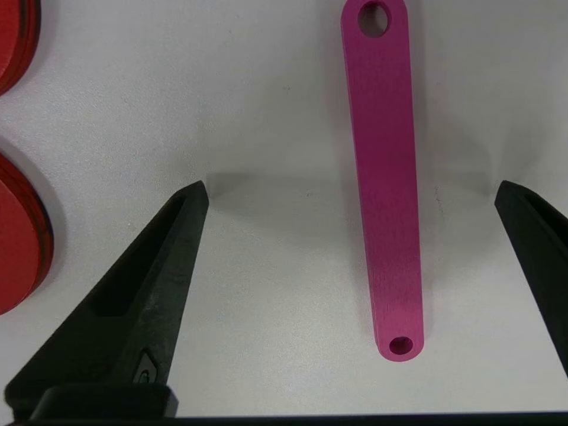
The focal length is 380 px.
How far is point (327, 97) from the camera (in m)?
0.12
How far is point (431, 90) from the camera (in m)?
0.12
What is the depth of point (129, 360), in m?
0.07
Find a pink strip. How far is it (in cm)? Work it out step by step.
Pixel: (385, 178)
Edges: (358, 182), (416, 177)
Size in pixels = √((416 - 358)² + (182 - 177)²) = 58 px
Actual size ≈ 1.8 cm
Depth = focal length × actual size / size in pixels = 380 × 1.8 / 58 = 11.8 cm
